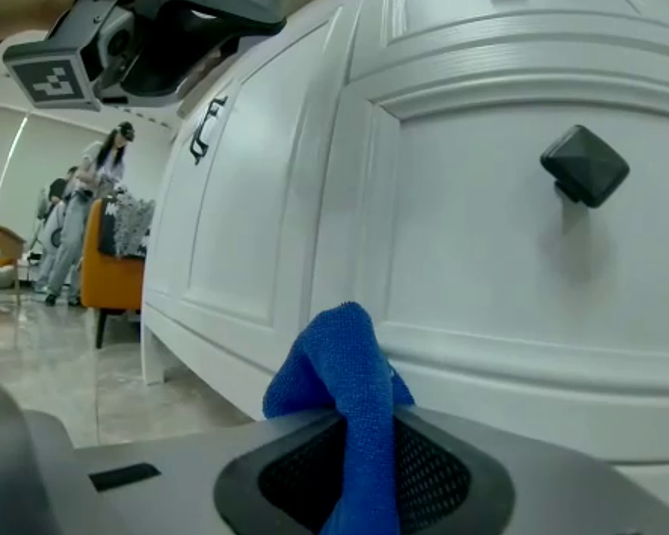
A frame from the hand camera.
(1) Report the depth value at the spot at pixel [311, 274]. [centimetres]
Solution: 14.4 cm
(2) Estimate depth: the spot at pixel [246, 109]. [centimetres]
Solution: 29.1 cm
(3) what depth is the cloth seen at [352, 457] at
[centimetres]
Solution: 7.6 cm
(4) Estimate depth: the spot at pixel [262, 195]. [centimetres]
Solution: 21.1 cm
(5) What's the camera depth reading for the spot at pixel [360, 351] (centimetres)?
Solution: 9.0 cm
(6) Under 6 cm from the camera, the spot at pixel [360, 257]?
Solution: no
(7) The spot at pixel [191, 299] is how far from the camera (centimetres)?
Solution: 29.0 cm
